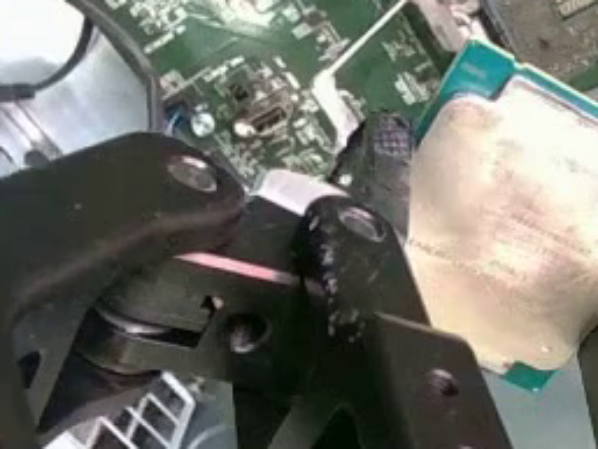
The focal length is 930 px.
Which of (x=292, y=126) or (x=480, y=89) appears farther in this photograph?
(x=292, y=126)

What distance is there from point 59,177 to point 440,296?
71 millimetres

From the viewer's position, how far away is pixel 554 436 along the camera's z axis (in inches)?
10.57

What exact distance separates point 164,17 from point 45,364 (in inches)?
9.43

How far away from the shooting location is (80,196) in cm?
9.6

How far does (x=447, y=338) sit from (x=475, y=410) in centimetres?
1.1

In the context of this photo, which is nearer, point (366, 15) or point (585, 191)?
point (585, 191)

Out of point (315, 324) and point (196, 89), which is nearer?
point (315, 324)

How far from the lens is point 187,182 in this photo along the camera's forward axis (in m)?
0.107

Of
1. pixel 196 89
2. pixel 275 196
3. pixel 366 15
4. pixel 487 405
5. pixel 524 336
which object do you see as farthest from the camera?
pixel 196 89

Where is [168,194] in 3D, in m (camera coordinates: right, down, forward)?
(-0.014, -0.003, 0.103)

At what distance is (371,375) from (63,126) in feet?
0.958

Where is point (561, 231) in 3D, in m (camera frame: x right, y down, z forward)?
(0.041, 0.001, 0.140)

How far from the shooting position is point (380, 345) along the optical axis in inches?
3.46

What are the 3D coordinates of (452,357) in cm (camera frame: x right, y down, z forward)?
(1.5, 1.3, 9.0)

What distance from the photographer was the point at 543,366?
0.154 metres

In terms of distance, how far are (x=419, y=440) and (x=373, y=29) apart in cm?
24.2

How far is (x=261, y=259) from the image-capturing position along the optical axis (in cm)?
11.1

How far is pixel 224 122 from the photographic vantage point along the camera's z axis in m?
0.332

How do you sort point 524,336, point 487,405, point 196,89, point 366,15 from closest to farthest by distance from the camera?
1. point 487,405
2. point 524,336
3. point 366,15
4. point 196,89

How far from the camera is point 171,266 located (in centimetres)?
10.3

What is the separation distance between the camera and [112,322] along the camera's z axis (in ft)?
0.336

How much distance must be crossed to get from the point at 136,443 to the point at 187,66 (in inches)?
5.29
